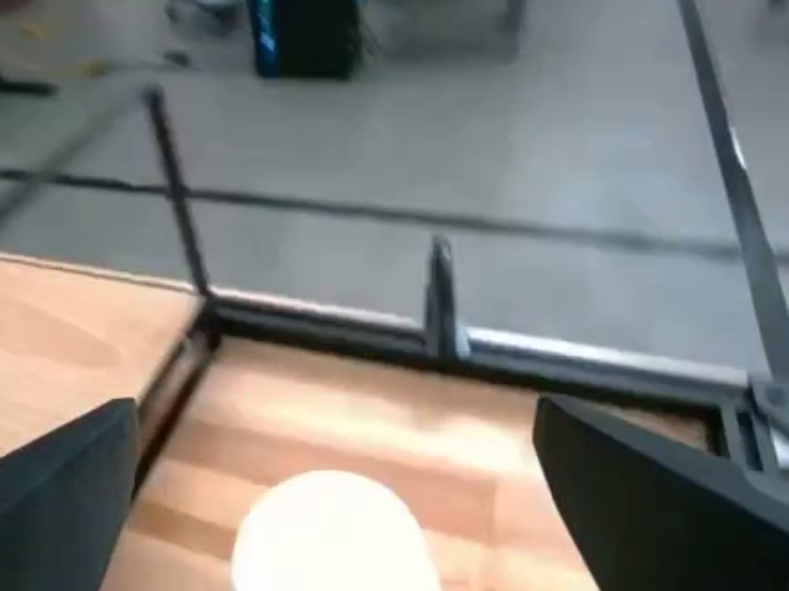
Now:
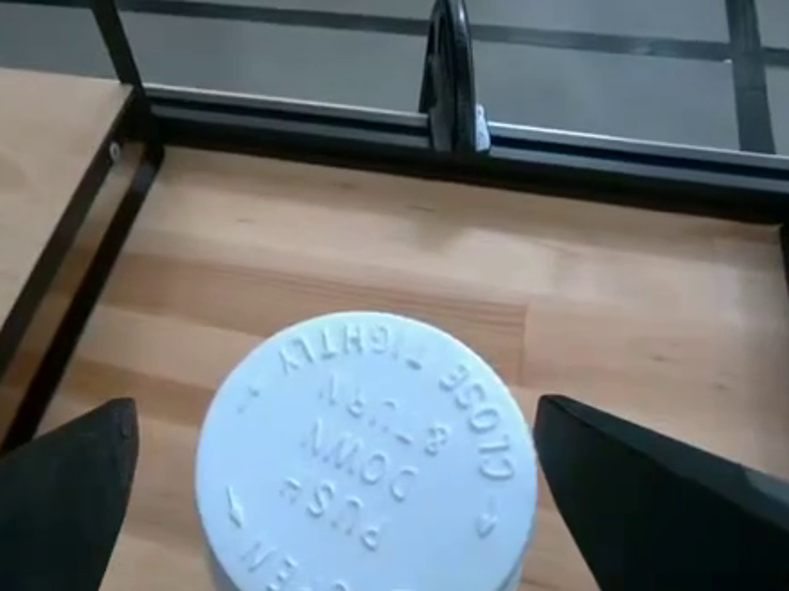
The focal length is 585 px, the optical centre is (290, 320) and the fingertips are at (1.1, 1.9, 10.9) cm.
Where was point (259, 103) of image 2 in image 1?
[298, 310]
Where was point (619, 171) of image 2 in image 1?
[574, 376]
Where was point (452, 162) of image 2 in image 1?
[440, 363]
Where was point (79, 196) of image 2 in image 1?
[156, 374]
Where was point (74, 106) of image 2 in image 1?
[160, 310]
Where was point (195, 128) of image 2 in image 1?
[247, 326]
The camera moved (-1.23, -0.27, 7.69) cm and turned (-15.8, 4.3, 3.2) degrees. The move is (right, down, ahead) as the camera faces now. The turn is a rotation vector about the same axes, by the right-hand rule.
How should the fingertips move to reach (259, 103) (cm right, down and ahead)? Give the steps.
Same point in image 1: (298, 310)
Lens distortion: small
Without the rotation = (298, 310) rotated by (15.8, -4.3, -3.2) degrees = (248, 144)
Disparity in y = 144 - 103 = 41 px
Pixels from centre = 144 - 320 = -176 px
Depth = (focal length · move down - pixels from centre · move ahead) / disparity = (585 · (-0.27) - (-176) · 7.69) / 41 = (-157.95 - (-1353.44)) / 41 = 1195.49 / 41 = 29.2 cm
Right of the camera = (x - centre x) · depth / focal length = (259 - 290) · 29.2 / 585 = -1.5 cm
Down from the camera = (y - centre y) · depth / focal length = (103 - 320) · 29.2 / 585 = -10.8 cm
From the fingertips = (right, down, depth) - fingertips = (-1.5, -10.8, 29.2) - (1.1, 1.9, 10.9) = (-2.6, -12.7, 18.3) cm
Between the fingers? no
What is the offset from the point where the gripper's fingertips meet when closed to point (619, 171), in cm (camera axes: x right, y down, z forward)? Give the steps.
Same point in image 1: (574, 376)
Lens distortion: small
Without the rotation = (574, 376) rotated by (15.8, -4.3, -3.2) degrees = (523, 200)
Disparity in x = 523 - 619 = -96 px
Pixels from centre = 523 - 290 = 233 px
Depth = (focal length · move right - pixels from centre · move ahead) / disparity = (585 · (-1.23) - 233 · 7.69) / (-96) = (-719.55 - 1791.77) / (-96) = -2511.32 / (-96) = 26.2 cm
Right of the camera = (x - centre x) · depth / focal length = (619 - 290) · 26.2 / 585 = 14.7 cm
Down from the camera = (y - centre y) · depth / focal length = (171 - 320) · 26.2 / 585 = -6.7 cm
From the fingertips = (right, down, depth) - fingertips = (14.7, -6.7, 26.2) - (1.1, 1.9, 10.9) = (13.6, -8.6, 15.3) cm
Between the fingers? no
